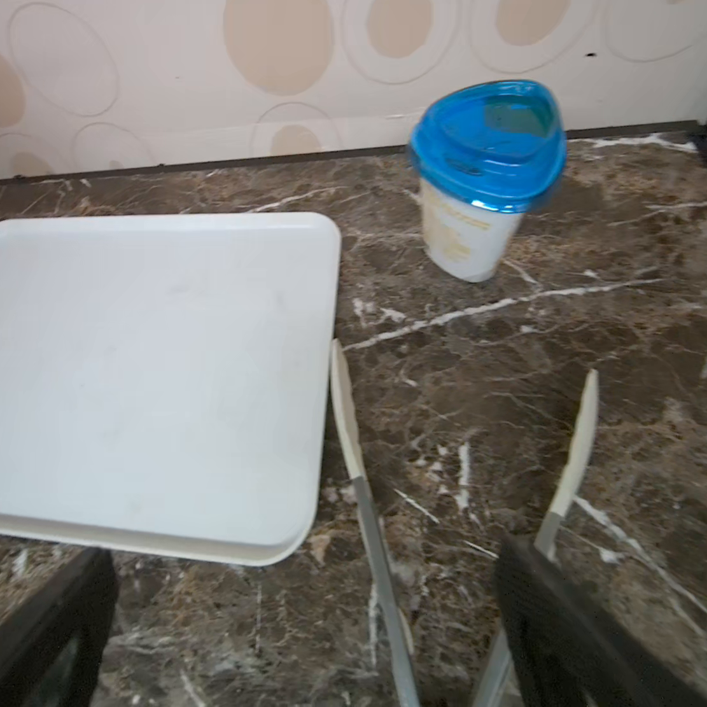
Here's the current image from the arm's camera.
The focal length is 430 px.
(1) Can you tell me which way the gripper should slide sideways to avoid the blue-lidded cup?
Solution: Left
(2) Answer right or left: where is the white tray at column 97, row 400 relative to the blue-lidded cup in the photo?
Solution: Left
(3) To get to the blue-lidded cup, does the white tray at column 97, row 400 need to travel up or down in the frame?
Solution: Up
